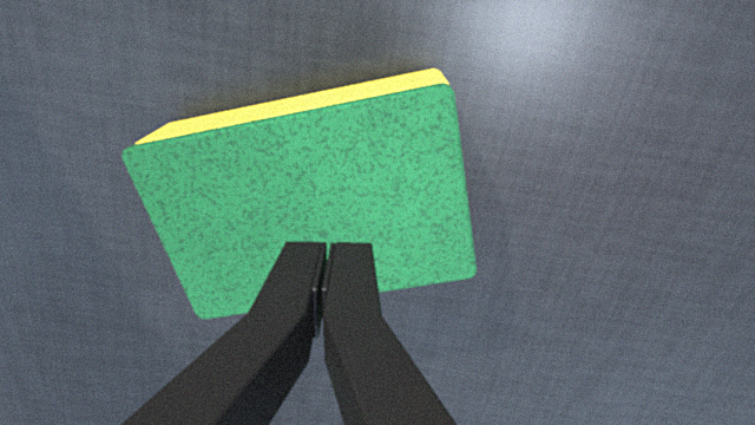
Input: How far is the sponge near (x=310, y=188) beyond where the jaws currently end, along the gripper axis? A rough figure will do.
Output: 5 centimeters
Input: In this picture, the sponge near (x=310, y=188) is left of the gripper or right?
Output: left
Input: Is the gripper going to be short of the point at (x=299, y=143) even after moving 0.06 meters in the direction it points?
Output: no
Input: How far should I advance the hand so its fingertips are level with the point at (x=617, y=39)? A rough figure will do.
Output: 8 centimeters
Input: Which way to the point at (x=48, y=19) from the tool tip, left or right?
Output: left
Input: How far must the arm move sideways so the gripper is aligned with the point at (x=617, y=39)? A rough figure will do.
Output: 10 centimeters right
